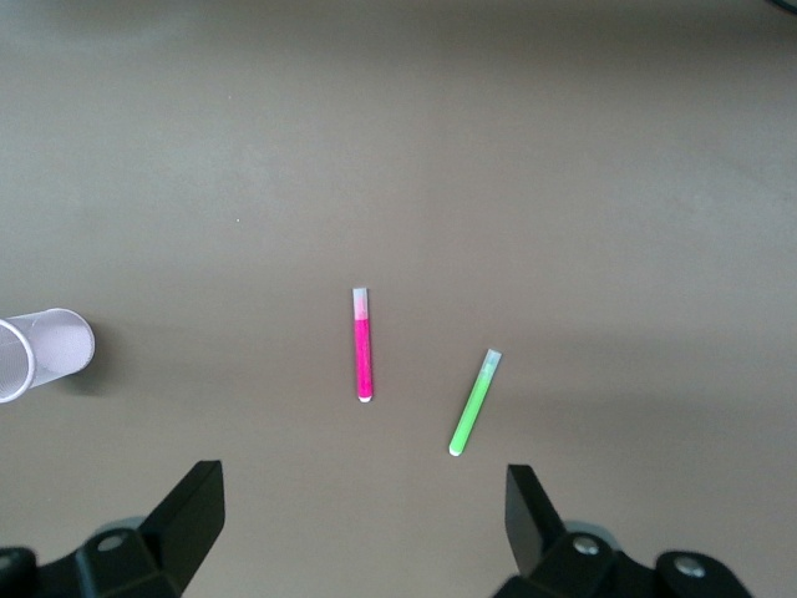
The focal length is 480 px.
How much approach distance remains between the fingertips and the green pen at [491, 361]? Roughly is fine.
38 cm
How far ahead of the fingertips is the magenta-pink pen at [361, 293], measured along the gripper's pointing direction? Roughly is fine.
39 cm
If you want to line up with the green pen at [491, 361], is it a left or a right move?
Right
If the gripper were to line up with the magenta-pink pen at [361, 293], would it shift left or right?
Left
The magenta-pink pen at [361, 293] - up or down from the gripper axis in the wrist image?
Up
